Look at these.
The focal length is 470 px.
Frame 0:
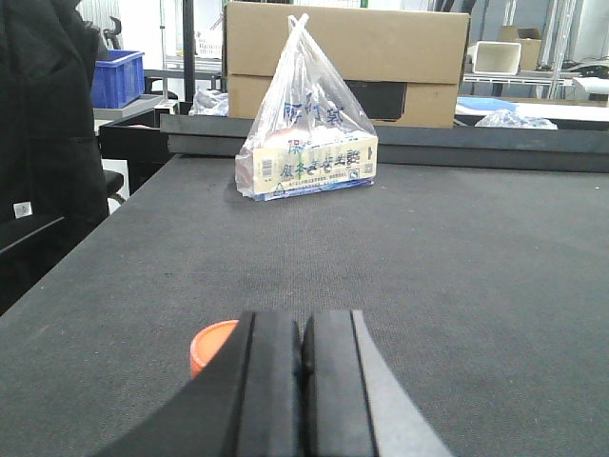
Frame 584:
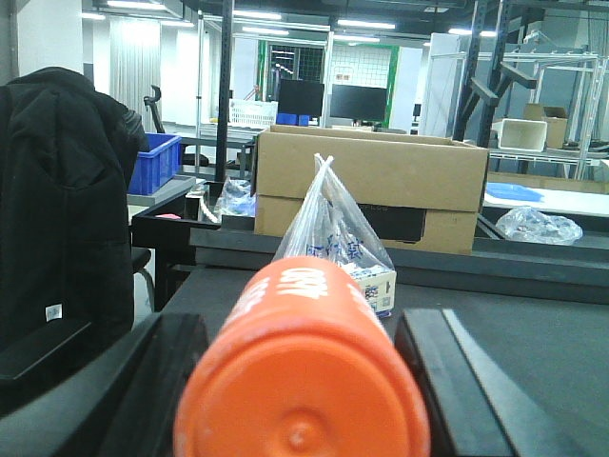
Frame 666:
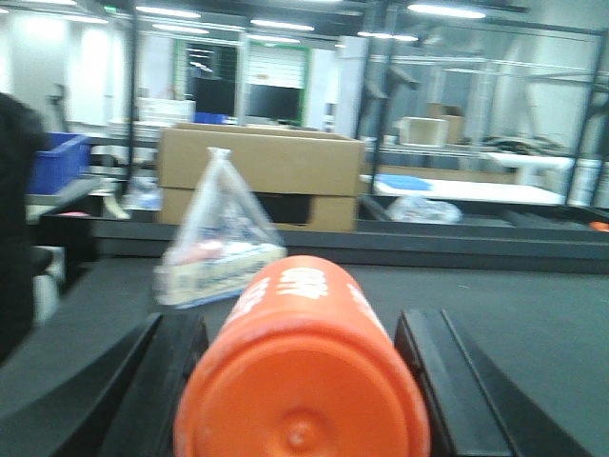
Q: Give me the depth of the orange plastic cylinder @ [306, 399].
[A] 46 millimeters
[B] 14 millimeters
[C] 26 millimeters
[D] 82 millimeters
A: [D] 82 millimeters
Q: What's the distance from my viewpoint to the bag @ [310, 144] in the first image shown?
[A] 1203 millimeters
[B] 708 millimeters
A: [B] 708 millimeters
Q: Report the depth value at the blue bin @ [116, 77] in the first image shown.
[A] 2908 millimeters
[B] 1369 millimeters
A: [B] 1369 millimeters
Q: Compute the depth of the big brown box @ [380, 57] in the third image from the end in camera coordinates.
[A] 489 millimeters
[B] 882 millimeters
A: [B] 882 millimeters
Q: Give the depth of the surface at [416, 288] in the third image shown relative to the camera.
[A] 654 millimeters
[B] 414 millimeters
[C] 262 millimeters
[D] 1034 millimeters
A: [D] 1034 millimeters
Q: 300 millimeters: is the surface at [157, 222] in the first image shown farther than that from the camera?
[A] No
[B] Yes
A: [B] Yes
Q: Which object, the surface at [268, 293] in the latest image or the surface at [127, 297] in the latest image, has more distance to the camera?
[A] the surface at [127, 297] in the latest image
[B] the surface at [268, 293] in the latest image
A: [A] the surface at [127, 297] in the latest image
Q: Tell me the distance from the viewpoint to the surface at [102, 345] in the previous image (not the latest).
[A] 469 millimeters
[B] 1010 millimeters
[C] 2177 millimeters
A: [B] 1010 millimeters
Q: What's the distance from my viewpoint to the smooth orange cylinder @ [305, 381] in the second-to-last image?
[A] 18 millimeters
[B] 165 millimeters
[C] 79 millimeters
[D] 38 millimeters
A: [C] 79 millimeters
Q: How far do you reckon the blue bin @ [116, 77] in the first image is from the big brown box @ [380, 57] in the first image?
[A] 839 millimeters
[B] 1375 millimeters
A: [A] 839 millimeters
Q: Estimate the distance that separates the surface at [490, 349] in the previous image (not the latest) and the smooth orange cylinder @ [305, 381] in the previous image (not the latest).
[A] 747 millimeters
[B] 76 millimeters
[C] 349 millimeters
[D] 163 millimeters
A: [A] 747 millimeters
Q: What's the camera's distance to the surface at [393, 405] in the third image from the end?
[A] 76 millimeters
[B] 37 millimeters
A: [A] 76 millimeters
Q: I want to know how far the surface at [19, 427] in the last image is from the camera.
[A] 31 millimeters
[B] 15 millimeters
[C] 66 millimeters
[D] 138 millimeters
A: [C] 66 millimeters
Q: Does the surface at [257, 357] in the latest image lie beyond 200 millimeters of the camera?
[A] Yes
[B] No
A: [B] No
